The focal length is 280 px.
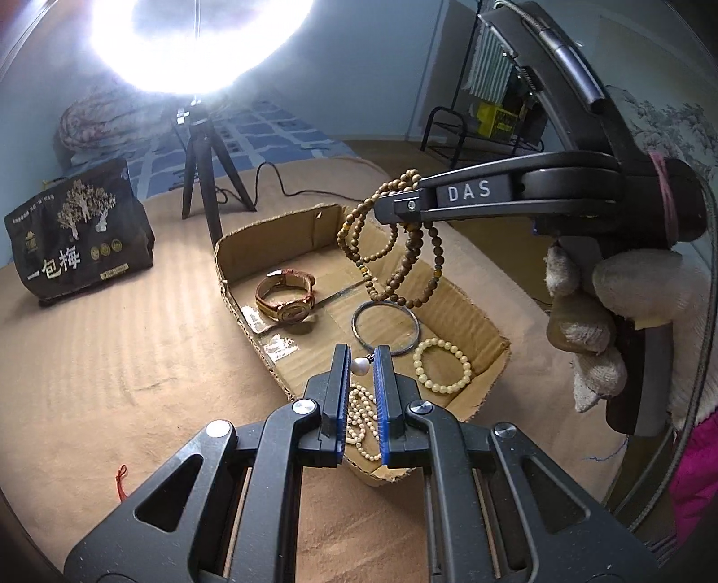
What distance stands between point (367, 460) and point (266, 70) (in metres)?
1.724

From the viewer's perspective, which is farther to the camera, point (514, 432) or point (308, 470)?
point (308, 470)

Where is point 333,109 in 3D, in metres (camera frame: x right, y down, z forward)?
(-0.171, -1.136, 1.560)

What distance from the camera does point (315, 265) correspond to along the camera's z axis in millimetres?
334

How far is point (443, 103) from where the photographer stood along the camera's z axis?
6.274 feet

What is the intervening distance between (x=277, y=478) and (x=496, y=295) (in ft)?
1.245

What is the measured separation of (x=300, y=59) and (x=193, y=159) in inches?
56.62

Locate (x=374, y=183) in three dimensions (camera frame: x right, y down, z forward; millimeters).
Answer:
(31, -206, 548)

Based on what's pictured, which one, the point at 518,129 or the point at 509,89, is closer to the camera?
the point at 509,89

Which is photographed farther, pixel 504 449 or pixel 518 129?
pixel 518 129

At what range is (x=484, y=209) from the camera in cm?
8.4

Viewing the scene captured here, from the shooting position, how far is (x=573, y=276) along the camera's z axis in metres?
0.086

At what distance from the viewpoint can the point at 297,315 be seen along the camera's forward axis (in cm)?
26.3

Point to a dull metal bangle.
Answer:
(385, 328)

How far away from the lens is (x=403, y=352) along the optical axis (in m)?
0.265

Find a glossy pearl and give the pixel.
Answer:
[361, 367]

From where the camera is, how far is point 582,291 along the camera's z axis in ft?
0.286

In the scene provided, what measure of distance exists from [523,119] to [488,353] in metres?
2.536

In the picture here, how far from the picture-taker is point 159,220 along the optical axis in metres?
0.364

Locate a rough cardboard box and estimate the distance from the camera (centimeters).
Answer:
[482,334], 24.3 centimeters
